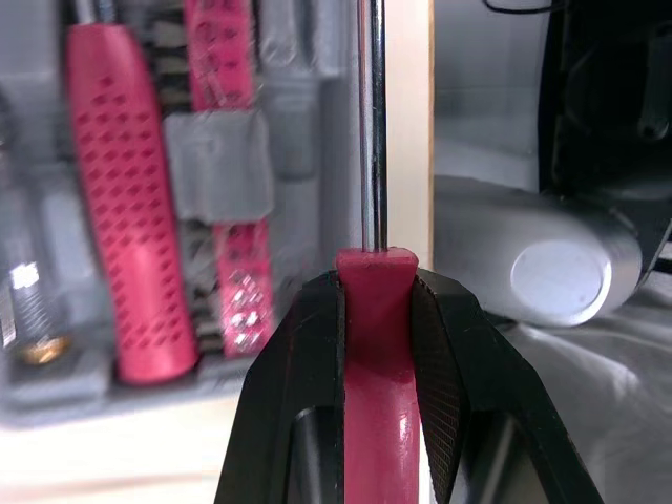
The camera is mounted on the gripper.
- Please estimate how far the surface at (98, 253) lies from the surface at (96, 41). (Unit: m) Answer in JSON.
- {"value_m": 0.058}
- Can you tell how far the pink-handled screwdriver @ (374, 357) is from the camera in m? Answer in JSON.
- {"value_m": 0.091}
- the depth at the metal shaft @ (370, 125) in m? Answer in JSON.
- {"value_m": 0.087}
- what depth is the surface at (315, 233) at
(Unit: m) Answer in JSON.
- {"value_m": 0.144}
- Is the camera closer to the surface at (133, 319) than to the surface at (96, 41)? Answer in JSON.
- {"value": false}
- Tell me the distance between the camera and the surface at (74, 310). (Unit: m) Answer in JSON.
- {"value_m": 0.126}
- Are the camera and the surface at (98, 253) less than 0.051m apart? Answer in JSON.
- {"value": false}
